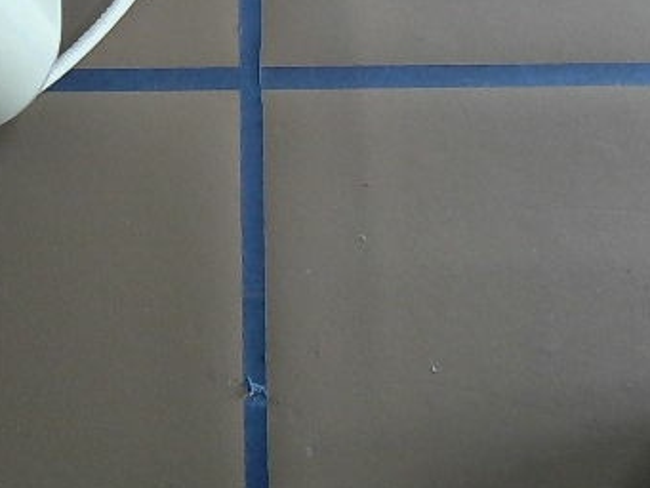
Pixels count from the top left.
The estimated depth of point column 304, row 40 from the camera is 37.2 cm.
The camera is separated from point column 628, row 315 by 38.6 cm.
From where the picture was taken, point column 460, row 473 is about 37.8 cm away.
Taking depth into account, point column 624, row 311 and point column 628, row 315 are 0.2 cm apart.
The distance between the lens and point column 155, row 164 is 36.5 cm.
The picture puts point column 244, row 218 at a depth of 36.9 cm.
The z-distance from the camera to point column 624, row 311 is 38.6 cm.
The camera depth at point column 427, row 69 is 37.9 cm.
